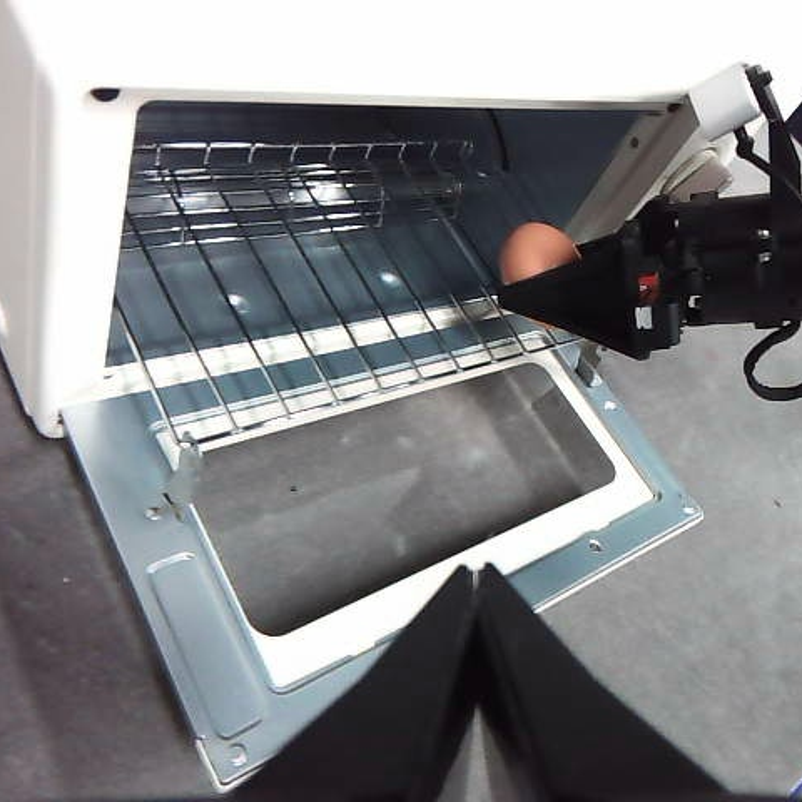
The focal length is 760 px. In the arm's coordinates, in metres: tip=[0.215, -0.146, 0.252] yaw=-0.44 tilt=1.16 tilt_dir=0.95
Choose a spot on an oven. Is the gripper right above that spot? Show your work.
Oven: at (29, 201)
Where the gripper would land: below the picture
Gap right in the picture ≈ -0.121 m
Gap up in the picture ≈ 0.141 m
Picture right, in the arm's axes = (cos(yaw), sin(yaw)) = (cos(-0.44), sin(-0.44)) = (0.905, -0.426)
Picture up, in the arm's axes = (-sin(yaw), cos(yaw)) = (0.426, 0.905)
Move = gap right · picture right + gap up · picture up = -0.121 · (0.905, -0.426) + 0.141 · (0.426, 0.905) = (-0.049, 0.179) m
New position = tip + move = (0.215, -0.146) + (-0.049, 0.179) = (0.166, 0.033) m
Distance to move = √((-0.049)² + 0.179²) = 0.186 m
Lined up (within 0.02 m)? 0.186 ≥ 0.02, so no
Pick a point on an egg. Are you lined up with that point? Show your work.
Egg: at (535, 254)
Where the gripper would land: below the picture
Gap right in the picture ≈ 0.075 m
Gap up in the picture ≈ 0.268 m
Picture right, in the arm's axes = (cos(yaw), sin(yaw)) = (cos(-0.44), sin(-0.44)) = (0.905, -0.426)
Picture up, in the arm's axes = (-sin(yaw), cos(yaw)) = (0.426, 0.905)
Move = gap right · picture right + gap up · picture up = 0.075 · (0.905, -0.426) + 0.268 · (0.426, 0.905) = (0.182, 0.211) m
New position = tip + move = (0.215, -0.146) + (0.182, 0.211) = (0.397, 0.065) m
Distance to move = √(0.182² + 0.211²) = 0.279 m
Lined up (within 0.02 m)? 0.279 ≥ 0.02, so no
